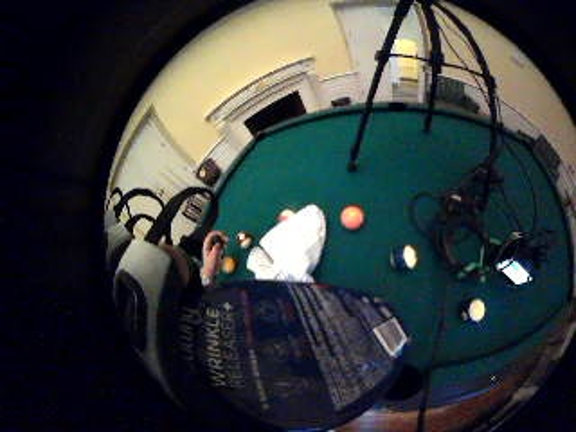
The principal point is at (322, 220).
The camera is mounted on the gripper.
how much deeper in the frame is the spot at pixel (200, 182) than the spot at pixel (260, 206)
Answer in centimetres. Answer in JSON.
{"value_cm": 133.7}
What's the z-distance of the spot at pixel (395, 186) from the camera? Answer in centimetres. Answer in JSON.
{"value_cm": 38.4}
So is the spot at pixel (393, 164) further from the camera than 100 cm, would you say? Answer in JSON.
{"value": false}
